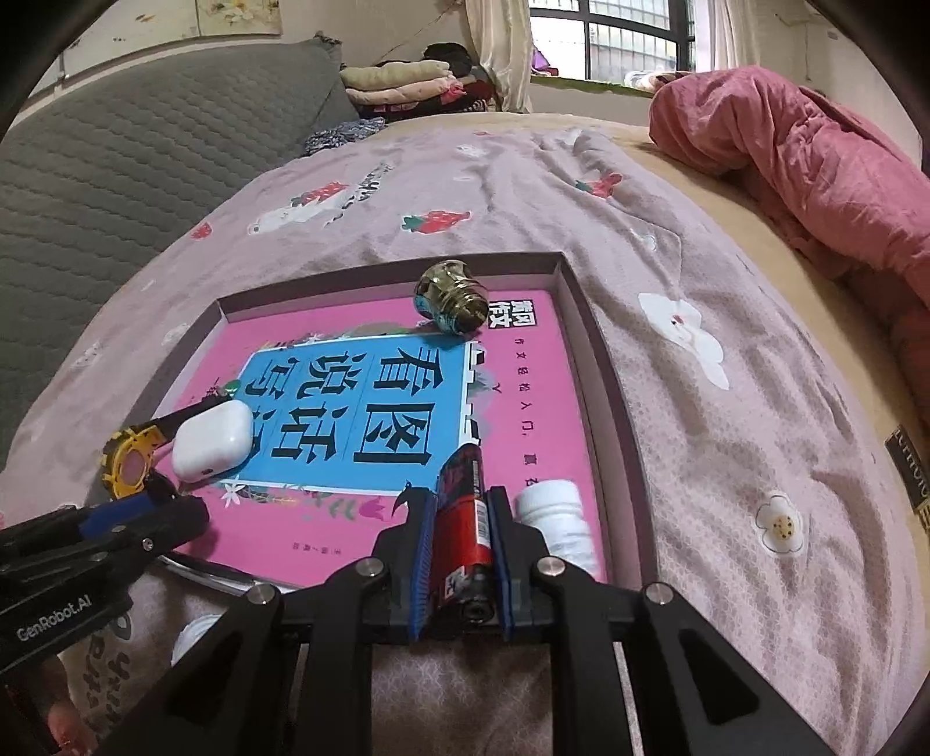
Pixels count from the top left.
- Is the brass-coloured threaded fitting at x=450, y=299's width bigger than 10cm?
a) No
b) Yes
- a)
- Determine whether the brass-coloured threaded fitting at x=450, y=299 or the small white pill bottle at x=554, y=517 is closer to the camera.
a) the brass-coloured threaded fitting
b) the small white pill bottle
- b)
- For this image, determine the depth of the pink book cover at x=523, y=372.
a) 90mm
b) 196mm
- b)
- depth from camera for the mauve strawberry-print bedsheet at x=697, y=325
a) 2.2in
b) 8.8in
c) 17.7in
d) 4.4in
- b)
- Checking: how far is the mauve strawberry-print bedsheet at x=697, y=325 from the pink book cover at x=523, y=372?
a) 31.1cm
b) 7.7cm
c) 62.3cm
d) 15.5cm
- d)
